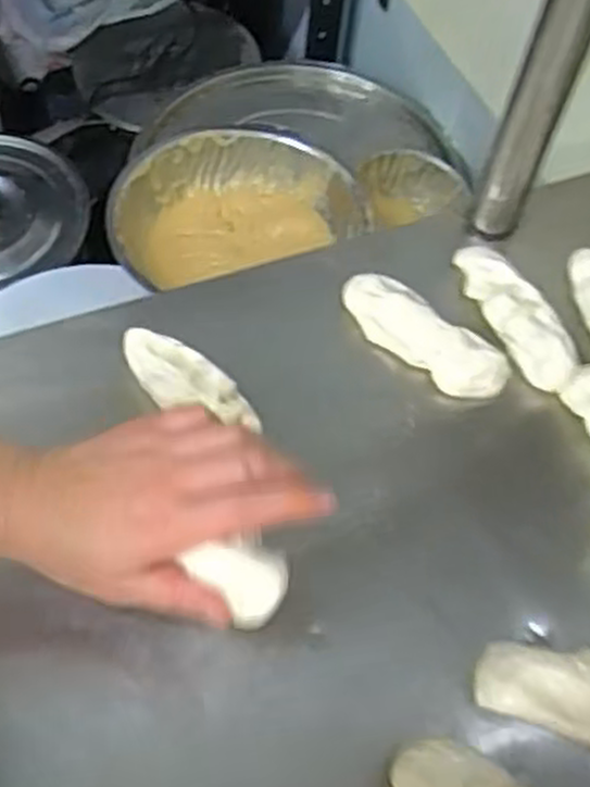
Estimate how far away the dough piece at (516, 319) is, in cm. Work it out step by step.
Opposite edges: (465, 247), (565, 386)
True size ≈ 11.9 cm
Apparent size = √((565 - 465)² + (386 - 247)²) = 171 px
Focal length ≈ 860 px
Distance from the camera = focal length × true size / apparent size = 860 × 11.9 / 171 = 59.8 cm
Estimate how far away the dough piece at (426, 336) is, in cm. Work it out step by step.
Opposite edges: (343, 284), (501, 392)
True size ≈ 13.0 cm
Apparent size = √((501 - 343)² + (392 - 284)²) = 191 px
Distance from the camera = focal length × true size / apparent size = 860 × 13.0 / 191 = 58.5 cm
